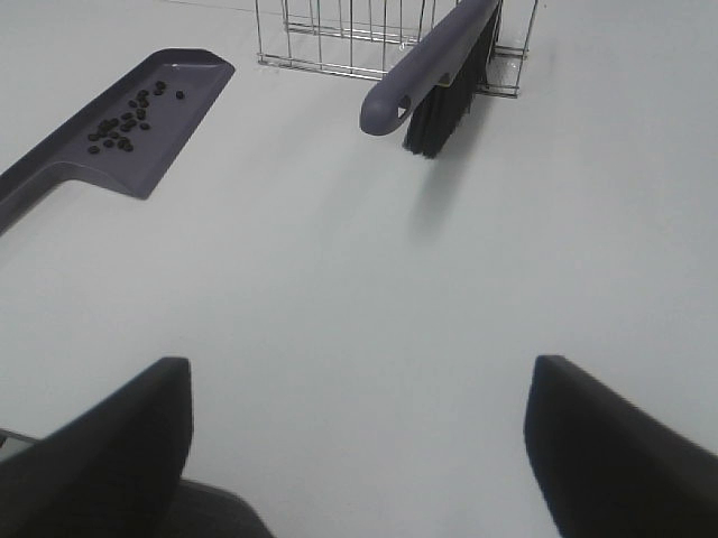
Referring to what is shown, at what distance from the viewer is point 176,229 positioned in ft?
1.614

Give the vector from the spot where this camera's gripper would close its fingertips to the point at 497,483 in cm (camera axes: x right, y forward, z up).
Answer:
(8.5, 22.8, -11.3)

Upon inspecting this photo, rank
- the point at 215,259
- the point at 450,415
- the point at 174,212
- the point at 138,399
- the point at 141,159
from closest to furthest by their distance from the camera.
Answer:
the point at 138,399 < the point at 450,415 < the point at 215,259 < the point at 174,212 < the point at 141,159

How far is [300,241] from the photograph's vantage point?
18.91 inches

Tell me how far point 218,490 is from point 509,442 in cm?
18.7

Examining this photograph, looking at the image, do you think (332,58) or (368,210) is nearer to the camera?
(368,210)

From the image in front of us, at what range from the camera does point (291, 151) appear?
1.825 ft

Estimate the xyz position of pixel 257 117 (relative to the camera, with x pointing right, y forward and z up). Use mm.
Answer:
(-108, 594, 140)

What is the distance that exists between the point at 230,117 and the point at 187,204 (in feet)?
0.429

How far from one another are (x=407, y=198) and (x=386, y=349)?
0.157 metres

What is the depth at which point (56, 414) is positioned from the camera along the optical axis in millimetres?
384

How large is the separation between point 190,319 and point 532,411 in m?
0.353

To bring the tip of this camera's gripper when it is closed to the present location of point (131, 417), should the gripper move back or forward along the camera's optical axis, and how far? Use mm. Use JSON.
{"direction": "back", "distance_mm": 29}

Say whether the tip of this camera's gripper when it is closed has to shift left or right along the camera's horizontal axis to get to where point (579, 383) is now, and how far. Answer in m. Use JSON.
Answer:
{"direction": "right", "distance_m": 0.040}

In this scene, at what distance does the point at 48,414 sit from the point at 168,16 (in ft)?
1.777

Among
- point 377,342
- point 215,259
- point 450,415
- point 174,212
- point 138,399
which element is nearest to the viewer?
point 138,399

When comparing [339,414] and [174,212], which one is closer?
[339,414]

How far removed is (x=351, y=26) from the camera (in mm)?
659

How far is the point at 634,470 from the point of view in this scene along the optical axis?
0.081m

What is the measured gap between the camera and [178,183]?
530 mm

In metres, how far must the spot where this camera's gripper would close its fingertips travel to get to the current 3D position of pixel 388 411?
0.272

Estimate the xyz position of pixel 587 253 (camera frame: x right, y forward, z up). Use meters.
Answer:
(0.188, 0.464, -0.004)

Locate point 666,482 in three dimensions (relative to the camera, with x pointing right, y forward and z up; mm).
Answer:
(40, 73, -30)

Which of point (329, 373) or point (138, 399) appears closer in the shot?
point (138, 399)

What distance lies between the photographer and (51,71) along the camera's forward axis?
0.653 metres

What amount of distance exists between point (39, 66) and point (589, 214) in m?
0.623

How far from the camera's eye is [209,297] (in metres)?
0.444
